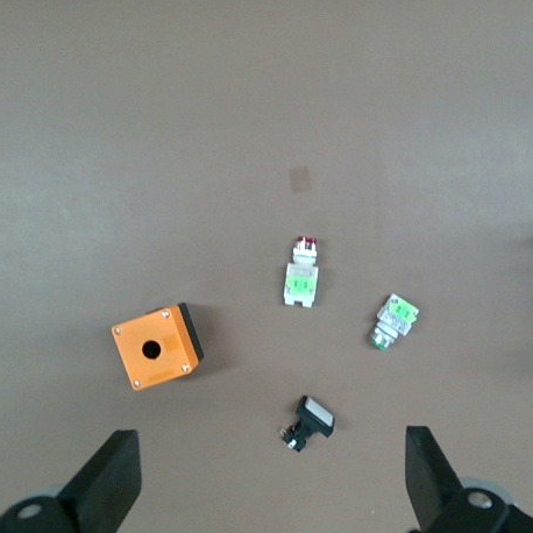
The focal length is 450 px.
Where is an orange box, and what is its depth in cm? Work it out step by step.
Pixel: (158, 347)
Edges: (147, 314), (170, 379)
Size in pixels = sqrt((170 - 147)^2 + (379 - 314)^2) = 69 px
True size: about 7.7 cm
Distance = focal length * true size / size in pixels = 450 * 7.7 / 69 = 50.2 cm
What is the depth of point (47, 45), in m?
0.55
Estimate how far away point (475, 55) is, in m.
0.55
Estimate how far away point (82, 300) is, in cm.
56.8
